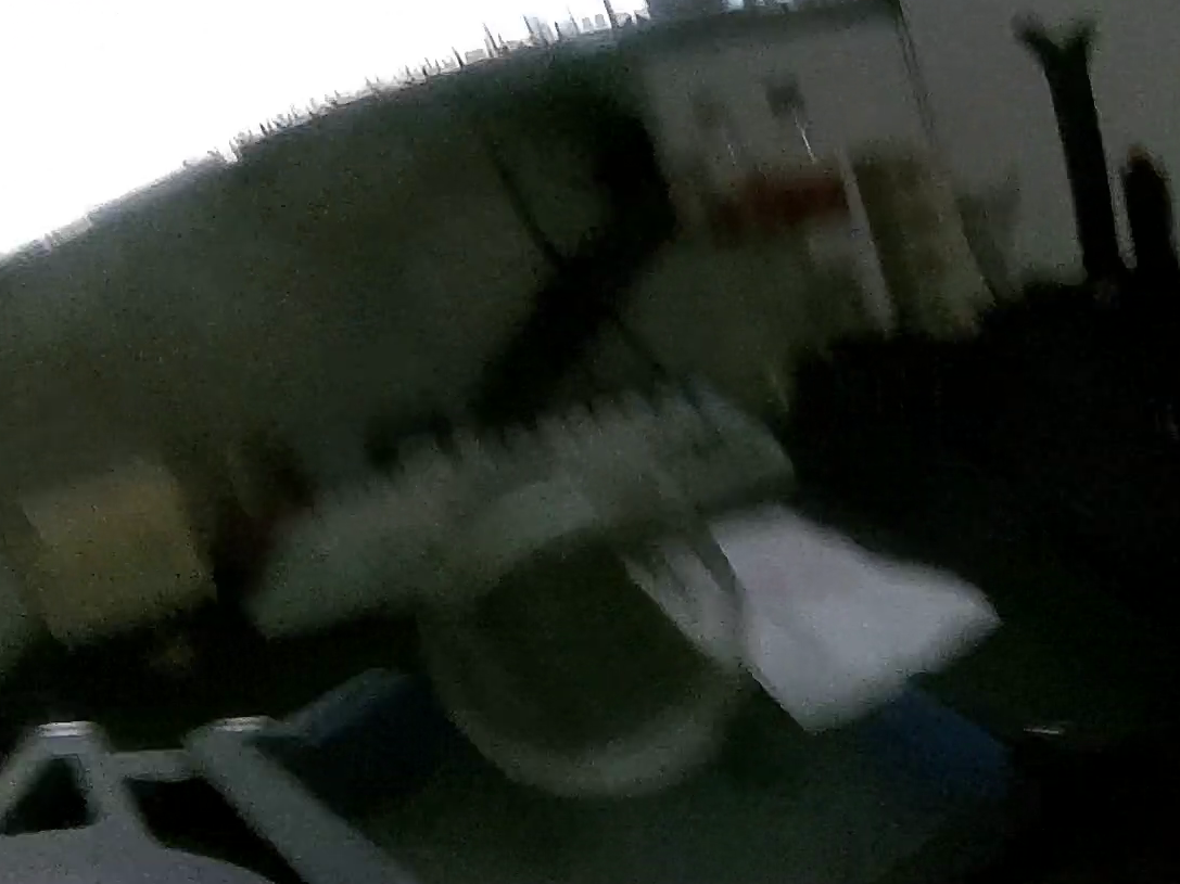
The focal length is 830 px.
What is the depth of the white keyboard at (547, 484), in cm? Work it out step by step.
True size ≈ 32.8 cm
Edge pixels: (266, 568), (759, 422)
Apparent size = √((759 − 266)² + (568 − 422)²) = 514 px
Depth = focal length × true size / apparent size = 830 × 32.8 / 514 = 53.0 cm
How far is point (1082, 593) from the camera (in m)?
0.298
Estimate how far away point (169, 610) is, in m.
0.500
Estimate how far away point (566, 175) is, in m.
0.674
